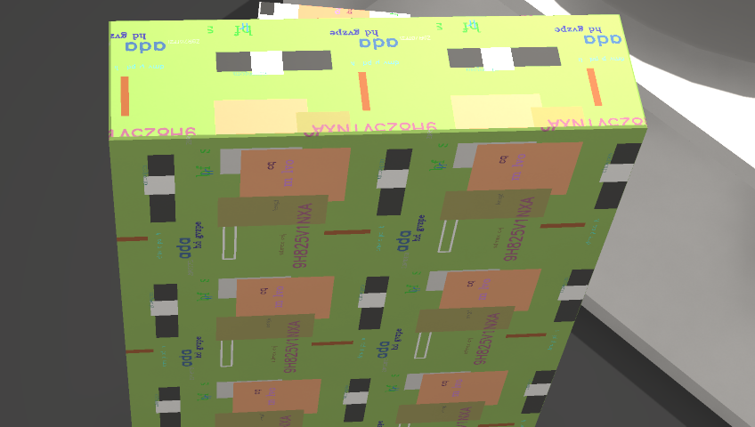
When you look at this photo, can you tell me which of the two, the spot at [377, 170] or the spot at [702, 243], is positioned farther away from the camera that took it? the spot at [702, 243]
When you look at this photo, can you tell me which of the two, the spot at [425, 416] or the spot at [314, 259], is positioned farther away from the camera that took it? the spot at [425, 416]
From the camera, how far is the spot at [223, 81]? roughly 52.6 centimetres
Depth to the spot at [515, 276], please. roughly 60.3 centimetres
What's the z-distance of the spot at [421, 179] from the camera? roughly 54.4 centimetres
how far apart the spot at [425, 416] and the spot at [223, 81] roughly 22.8 centimetres
Find the distance between the spot at [702, 243] and the spot at [314, 259]. roughly 35.5 centimetres
